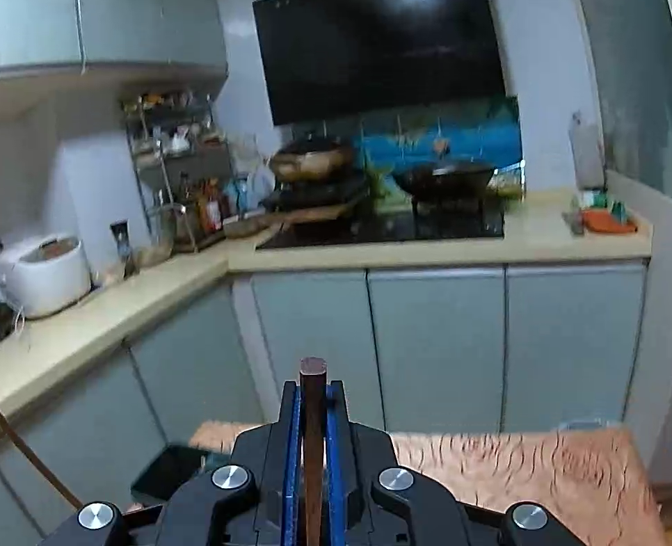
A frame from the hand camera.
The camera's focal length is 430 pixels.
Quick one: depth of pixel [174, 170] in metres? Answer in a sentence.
Its depth is about 1.46 m.
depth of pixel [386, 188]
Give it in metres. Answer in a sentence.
That's 1.60 m.
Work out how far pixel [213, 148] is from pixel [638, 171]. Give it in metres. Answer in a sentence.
That's roughly 1.47 m.
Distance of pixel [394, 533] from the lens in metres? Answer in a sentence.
That's 0.07 m.
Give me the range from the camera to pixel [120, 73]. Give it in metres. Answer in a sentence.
I'd estimate 1.14 m.
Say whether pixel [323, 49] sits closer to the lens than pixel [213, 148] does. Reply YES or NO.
YES
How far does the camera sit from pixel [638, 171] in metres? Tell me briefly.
Roughly 0.91 m.
